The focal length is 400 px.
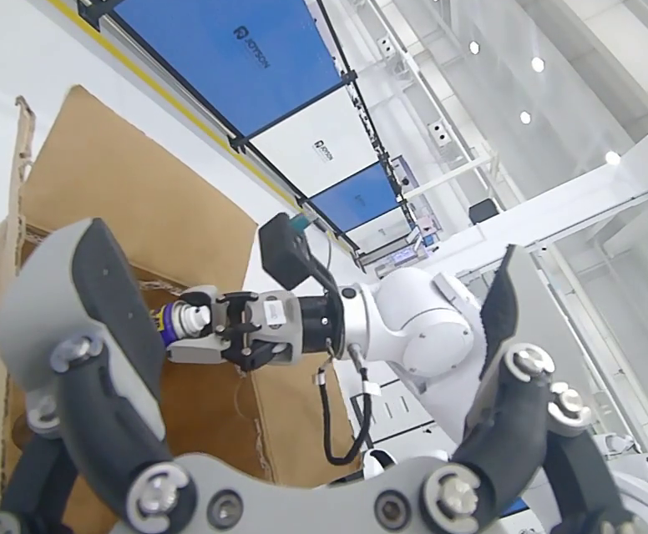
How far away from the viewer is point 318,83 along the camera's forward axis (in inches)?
117.25

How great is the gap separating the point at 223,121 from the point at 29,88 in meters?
1.738

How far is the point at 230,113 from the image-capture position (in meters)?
2.933

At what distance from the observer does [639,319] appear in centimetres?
707.3

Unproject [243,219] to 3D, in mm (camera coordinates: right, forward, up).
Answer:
(-107, 528, 64)

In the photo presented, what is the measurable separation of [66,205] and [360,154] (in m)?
3.937

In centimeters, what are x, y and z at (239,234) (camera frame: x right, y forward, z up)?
(-11.1, 52.0, 4.3)

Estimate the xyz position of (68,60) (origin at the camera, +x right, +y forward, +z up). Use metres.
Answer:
(-1.144, 1.625, 0.918)

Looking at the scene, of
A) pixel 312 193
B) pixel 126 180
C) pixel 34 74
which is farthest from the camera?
pixel 312 193

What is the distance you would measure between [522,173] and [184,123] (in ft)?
21.691

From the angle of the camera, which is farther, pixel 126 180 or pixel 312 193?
pixel 312 193

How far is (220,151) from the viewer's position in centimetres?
295.8

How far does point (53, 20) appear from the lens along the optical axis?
5.333ft

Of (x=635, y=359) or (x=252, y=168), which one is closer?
(x=252, y=168)

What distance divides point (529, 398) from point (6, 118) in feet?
5.392

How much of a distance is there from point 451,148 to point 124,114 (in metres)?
6.298

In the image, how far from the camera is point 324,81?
9.777 feet

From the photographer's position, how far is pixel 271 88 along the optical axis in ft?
9.390

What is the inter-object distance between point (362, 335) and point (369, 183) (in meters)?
4.405

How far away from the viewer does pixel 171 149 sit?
2230 millimetres

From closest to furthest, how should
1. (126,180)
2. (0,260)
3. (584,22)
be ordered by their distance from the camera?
1. (0,260)
2. (126,180)
3. (584,22)

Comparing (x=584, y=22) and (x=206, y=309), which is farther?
(x=584, y=22)

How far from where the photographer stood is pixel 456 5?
279.73 inches
